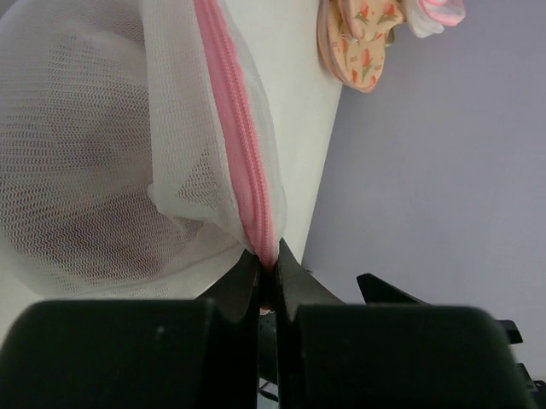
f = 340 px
Q1. what depth is the spot at (419, 109) at
(Unit: inches)
A1. approx. 25.6 inches

Q2. Any pink zipper in view?
A2. yes

Q3. The spot at (66, 135) and the spot at (341, 210): which of them is farther from the lens?
A3. the spot at (341, 210)

